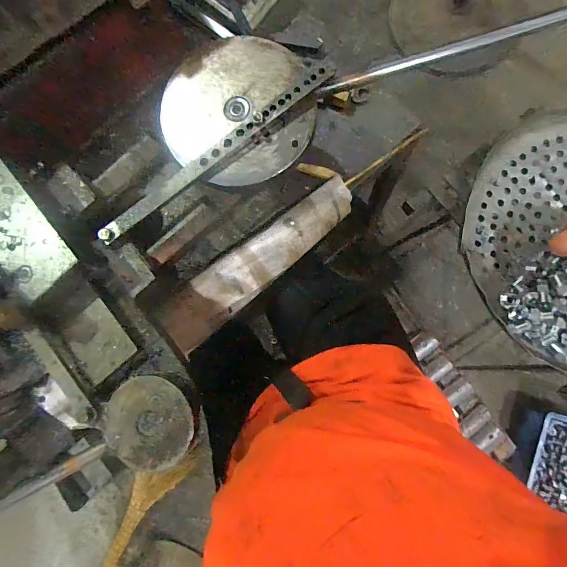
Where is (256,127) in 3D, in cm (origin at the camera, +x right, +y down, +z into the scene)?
(-3.3, -18.7, 42.9)

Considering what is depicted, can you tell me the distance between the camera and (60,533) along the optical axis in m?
1.312

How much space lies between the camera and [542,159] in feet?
1.767

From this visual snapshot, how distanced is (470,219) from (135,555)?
4.879ft

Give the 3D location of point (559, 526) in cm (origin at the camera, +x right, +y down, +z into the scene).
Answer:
(15.4, 13.5, 19.5)

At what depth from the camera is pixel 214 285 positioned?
547mm

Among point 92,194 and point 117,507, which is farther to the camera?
point 117,507

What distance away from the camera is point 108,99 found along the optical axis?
1.853ft

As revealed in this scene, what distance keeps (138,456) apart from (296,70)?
0.487 m

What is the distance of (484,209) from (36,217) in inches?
23.38

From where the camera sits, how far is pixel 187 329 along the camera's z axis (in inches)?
22.30

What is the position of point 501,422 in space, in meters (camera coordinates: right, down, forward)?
(0.706, 0.450, 1.146)

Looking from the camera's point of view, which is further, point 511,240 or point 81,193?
point 511,240

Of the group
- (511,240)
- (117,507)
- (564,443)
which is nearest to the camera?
(511,240)

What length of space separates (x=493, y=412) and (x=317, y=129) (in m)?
1.058

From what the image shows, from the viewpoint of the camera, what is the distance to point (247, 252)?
1.752 ft

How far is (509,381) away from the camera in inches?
44.22

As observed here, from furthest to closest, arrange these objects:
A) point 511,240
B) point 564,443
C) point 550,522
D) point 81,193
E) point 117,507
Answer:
point 117,507, point 564,443, point 511,240, point 81,193, point 550,522

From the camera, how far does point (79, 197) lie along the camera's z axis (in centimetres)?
45.9

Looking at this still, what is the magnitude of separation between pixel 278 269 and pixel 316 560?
412 millimetres

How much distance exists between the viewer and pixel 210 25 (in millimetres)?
627

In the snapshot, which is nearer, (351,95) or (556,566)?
(556,566)

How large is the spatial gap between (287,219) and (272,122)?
0.146 metres
